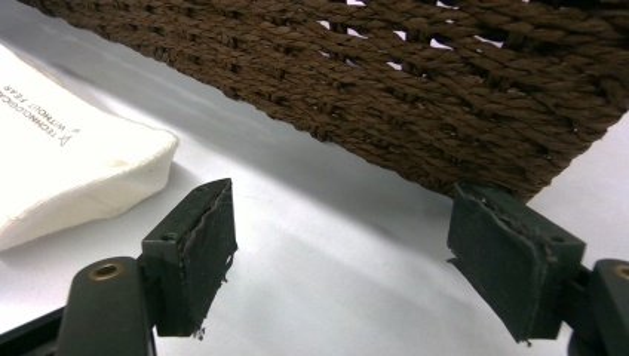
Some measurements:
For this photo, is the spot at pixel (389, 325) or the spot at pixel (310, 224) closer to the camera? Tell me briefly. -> The closer one is the spot at pixel (389, 325).
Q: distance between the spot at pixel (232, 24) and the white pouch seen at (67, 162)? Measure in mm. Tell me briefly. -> ~86 millimetres
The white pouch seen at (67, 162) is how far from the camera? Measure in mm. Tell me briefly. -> It's about 125 millimetres away.
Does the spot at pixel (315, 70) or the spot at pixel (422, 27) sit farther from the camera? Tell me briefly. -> I'd go with the spot at pixel (315, 70).
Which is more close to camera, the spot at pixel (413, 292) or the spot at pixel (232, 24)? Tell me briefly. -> The spot at pixel (413, 292) is closer to the camera.
